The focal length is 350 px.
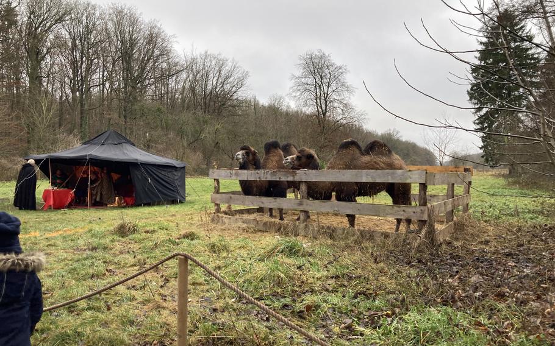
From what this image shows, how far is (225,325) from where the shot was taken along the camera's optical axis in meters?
3.52

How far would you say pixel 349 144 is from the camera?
327 inches

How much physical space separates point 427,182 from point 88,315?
534cm

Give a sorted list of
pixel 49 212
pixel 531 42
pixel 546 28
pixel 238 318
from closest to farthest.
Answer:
pixel 531 42
pixel 546 28
pixel 238 318
pixel 49 212

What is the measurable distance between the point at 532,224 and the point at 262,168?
274 inches

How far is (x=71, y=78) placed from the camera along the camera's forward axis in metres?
31.7

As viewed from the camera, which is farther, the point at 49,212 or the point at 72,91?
the point at 72,91

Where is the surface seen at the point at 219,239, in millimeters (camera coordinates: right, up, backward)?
(-1165, -1337, -7152)

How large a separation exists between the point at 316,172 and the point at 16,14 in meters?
19.5

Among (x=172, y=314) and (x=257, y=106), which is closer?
(x=172, y=314)

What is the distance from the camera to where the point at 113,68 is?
34.1 m

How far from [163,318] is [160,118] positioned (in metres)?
34.2

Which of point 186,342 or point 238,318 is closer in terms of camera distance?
point 186,342

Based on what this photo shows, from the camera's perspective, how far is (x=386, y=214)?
21.2ft

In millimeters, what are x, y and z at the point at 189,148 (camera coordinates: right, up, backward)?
(-8903, 2451, -36000)

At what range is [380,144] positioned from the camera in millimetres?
8281

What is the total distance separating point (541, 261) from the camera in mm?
5324

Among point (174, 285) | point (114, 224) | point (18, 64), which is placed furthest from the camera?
point (18, 64)

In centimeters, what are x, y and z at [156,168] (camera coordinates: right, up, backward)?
(-544, 21, -1591)

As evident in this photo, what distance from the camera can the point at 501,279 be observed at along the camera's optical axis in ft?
14.5

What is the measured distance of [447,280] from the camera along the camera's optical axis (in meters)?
4.43

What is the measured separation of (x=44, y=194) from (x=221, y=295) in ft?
41.8

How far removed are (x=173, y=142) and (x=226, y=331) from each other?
33079 mm
